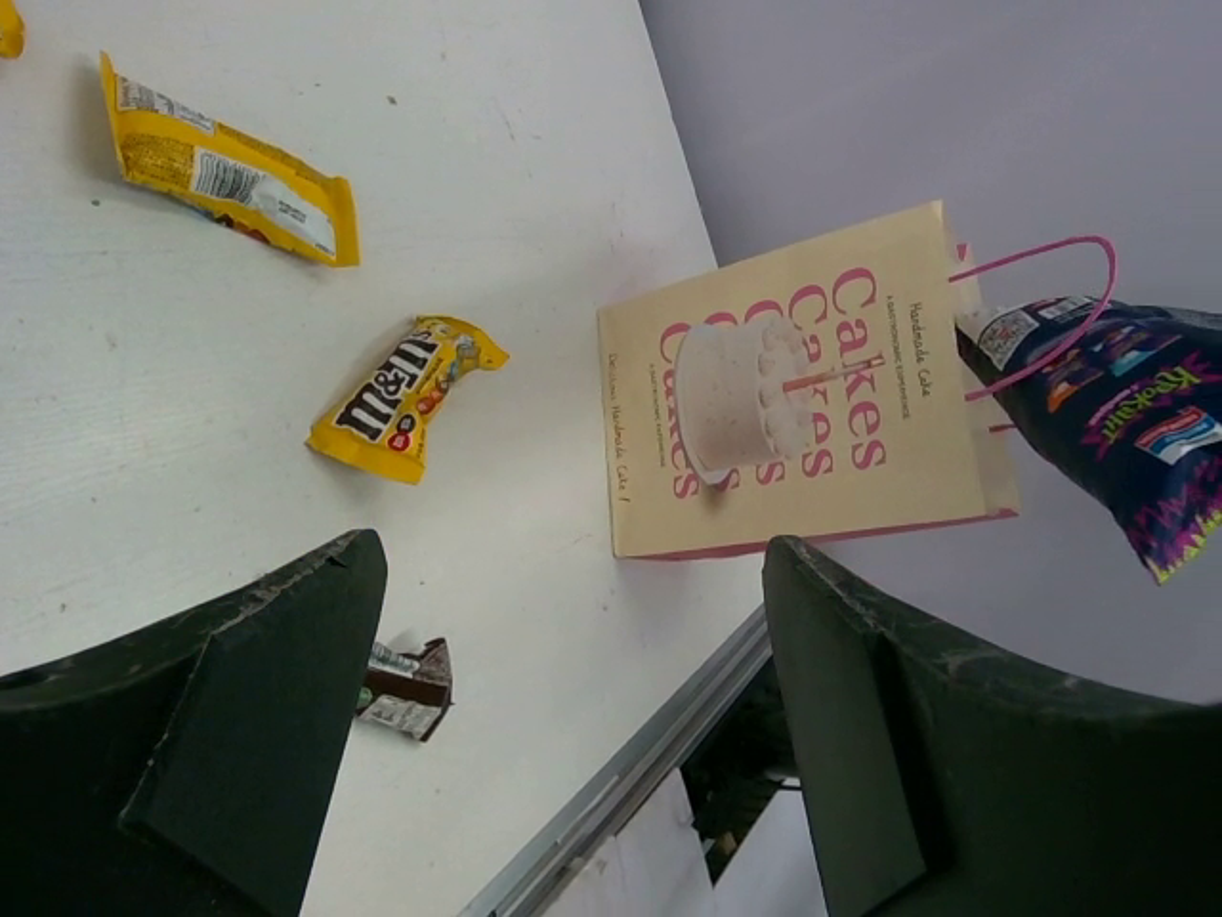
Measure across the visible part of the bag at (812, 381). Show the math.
Physical span ~ 26.6 cm
Edge pixels: (604, 411), (959, 361)
Span in the image = sqrt((959 - 604)**2 + (411 - 361)**2) = 359 px
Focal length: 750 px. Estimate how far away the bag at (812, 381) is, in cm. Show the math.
Depth = focal length * physical span / span in the image = 750 * 26.6 / 359 = 55.6 cm
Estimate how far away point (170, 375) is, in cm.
35.4
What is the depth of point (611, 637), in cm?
57.1
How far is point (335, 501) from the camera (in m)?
0.41
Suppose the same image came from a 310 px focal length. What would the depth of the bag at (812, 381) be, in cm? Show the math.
Depth = focal length * physical span / span in the image = 310 * 26.6 / 359 = 23.0 cm
